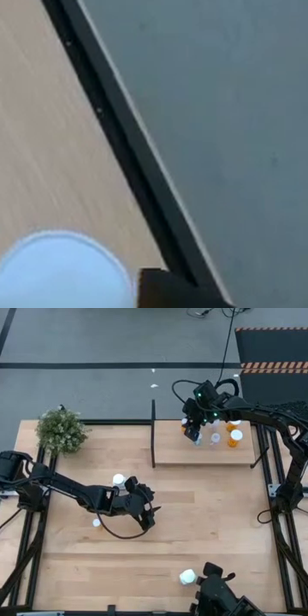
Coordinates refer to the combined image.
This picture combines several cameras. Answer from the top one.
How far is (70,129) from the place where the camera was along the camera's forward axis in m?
0.17

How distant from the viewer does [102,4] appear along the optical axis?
97.1 centimetres

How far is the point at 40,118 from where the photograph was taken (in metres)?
0.17

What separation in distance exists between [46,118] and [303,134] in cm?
86.1

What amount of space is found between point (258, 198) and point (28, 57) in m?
0.78

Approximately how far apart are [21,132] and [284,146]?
0.84 metres

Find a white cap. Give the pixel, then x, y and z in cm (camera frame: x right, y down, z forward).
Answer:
(59,307), at (-1.5, 2.6, 9.2)

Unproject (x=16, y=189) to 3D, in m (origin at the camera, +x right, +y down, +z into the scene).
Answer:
(-0.040, 0.010, 0.161)

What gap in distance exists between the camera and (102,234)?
163mm

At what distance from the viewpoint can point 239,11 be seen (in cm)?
105.0

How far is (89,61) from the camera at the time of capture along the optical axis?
210 mm

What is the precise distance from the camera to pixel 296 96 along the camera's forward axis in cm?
101.6

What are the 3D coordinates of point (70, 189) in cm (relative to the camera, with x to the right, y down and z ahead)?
(-2.5, 1.0, 16.5)

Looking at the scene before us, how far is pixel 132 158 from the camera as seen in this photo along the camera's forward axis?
0.19 metres

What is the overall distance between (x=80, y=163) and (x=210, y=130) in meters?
0.78
